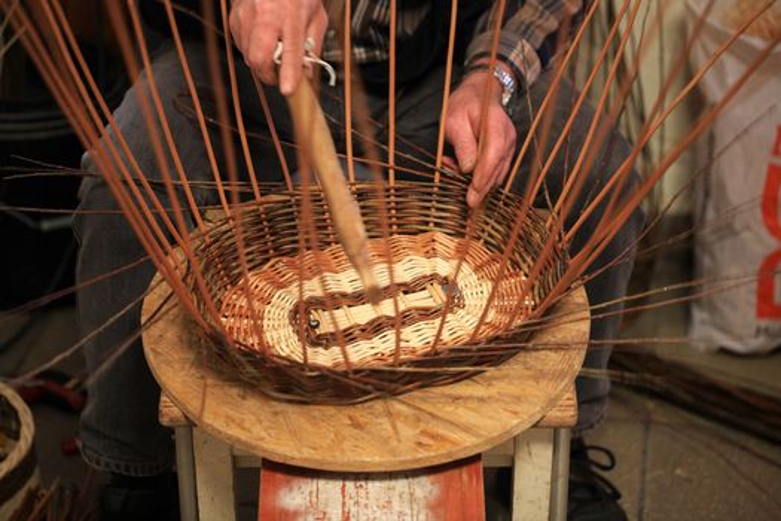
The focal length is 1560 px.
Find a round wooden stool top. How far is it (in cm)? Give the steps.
Position in the image: (380, 417)
Endpoints: (174, 399), (563, 395)
Span in the image = sqrt((563 - 174)**2 + (399 - 395)**2) = 389 px
Physical span ~ 34.8 cm
Distance = focal length * physical span / span in the image = 1560 * 34.8 / 389 = 139.6 cm
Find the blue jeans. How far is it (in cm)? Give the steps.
Position in the image: (115, 246)
Endpoints: (79, 299), (628, 148)
Span in the image = sqrt((628 - 79)**2 + (299 - 148)**2) = 569 px
Physical span ~ 63.2 cm
Distance = focal length * physical span / span in the image = 1560 * 63.2 / 569 = 173.3 cm
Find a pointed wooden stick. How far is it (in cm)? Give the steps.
Position in the image: (332, 183)
Endpoints: (299, 82), (377, 299)
Span in the image = sqrt((377 - 299)**2 + (299 - 82)**2) = 231 px
Physical span ~ 20.5 cm
Distance = focal length * physical span / span in the image = 1560 * 20.5 / 231 = 138.4 cm
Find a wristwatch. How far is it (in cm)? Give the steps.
Position in the image: (502, 81)
Endpoints: (479, 63), (512, 98)
Span in the image = sqrt((512 - 479)**2 + (98 - 63)**2) = 48 px
Physical span ~ 5.5 cm
Distance = focal length * physical span / span in the image = 1560 * 5.5 / 48 = 178.8 cm
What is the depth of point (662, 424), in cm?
219.7
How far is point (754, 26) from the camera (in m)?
2.13
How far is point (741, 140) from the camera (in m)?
2.21
